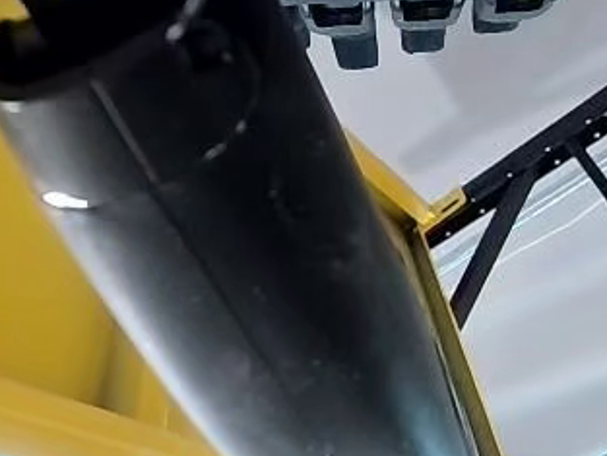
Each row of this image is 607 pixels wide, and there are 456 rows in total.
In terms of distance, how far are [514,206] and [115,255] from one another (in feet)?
2.400

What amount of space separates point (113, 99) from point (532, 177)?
29.73 inches

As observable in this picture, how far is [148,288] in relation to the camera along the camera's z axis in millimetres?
77

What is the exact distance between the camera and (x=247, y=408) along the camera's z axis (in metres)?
0.100

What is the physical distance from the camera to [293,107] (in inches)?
2.63

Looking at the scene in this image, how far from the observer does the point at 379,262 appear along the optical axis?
9.9 cm

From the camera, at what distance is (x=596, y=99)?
2.361 feet

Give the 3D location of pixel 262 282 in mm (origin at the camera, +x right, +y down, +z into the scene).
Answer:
(-6, 8, 90)

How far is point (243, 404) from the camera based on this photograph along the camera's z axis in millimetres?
99

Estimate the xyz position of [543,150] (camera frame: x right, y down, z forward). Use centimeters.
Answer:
(31.5, -10.3, 73.6)

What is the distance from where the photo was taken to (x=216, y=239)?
0.274ft

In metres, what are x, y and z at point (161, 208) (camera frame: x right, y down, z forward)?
(-0.015, -0.002, 0.067)

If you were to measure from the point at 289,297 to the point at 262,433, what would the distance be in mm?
27

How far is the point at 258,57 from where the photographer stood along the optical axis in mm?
61

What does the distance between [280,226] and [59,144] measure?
1.35 inches

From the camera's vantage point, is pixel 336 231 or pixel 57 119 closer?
pixel 57 119

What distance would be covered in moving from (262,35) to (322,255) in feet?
0.131

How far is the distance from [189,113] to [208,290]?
0.035 meters

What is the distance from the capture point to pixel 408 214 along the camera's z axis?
2.473 feet
